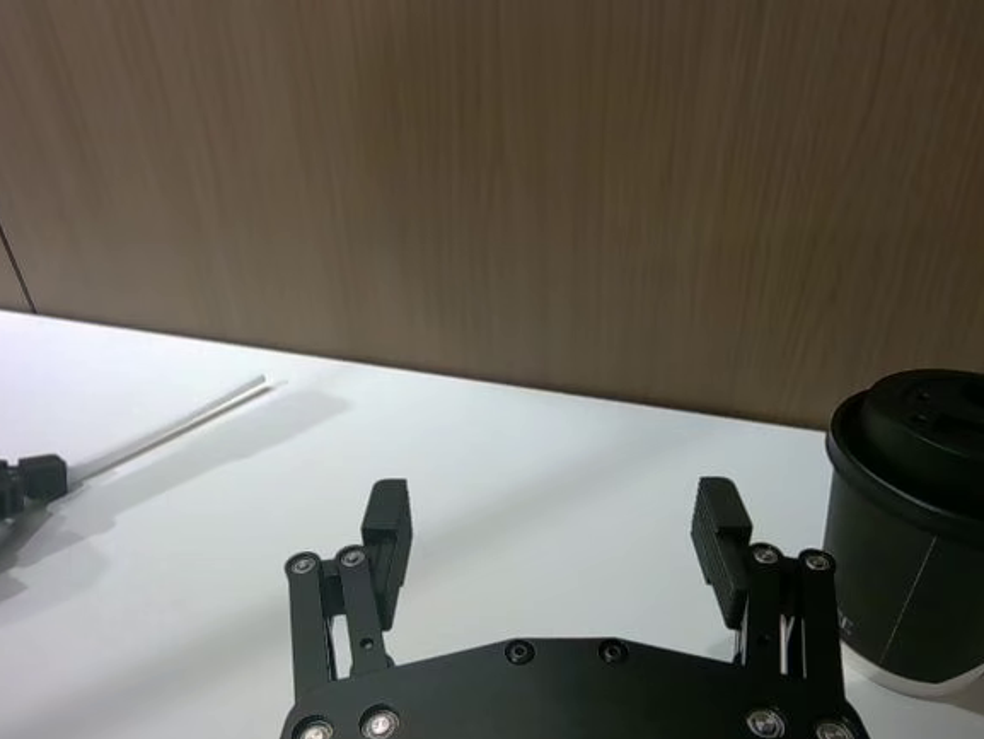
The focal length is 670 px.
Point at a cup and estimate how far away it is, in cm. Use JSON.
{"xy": [942, 514], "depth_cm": 20.1}
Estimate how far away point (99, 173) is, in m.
0.498
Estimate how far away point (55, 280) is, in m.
0.575
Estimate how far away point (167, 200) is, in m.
0.488
